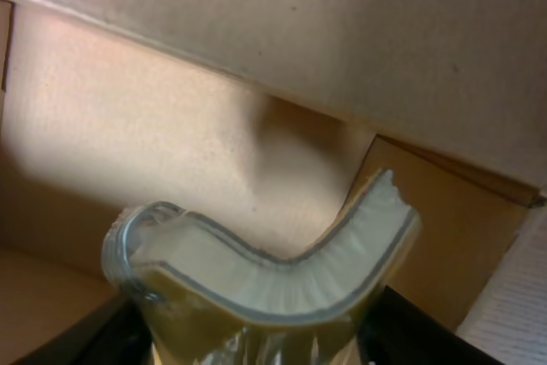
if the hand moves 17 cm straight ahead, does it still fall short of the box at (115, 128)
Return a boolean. false
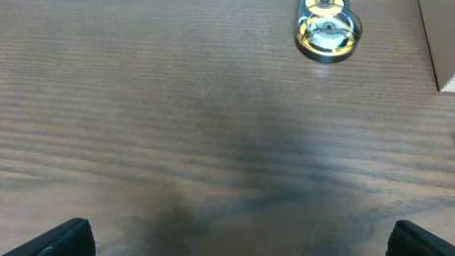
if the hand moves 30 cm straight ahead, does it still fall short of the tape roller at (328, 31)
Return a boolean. false
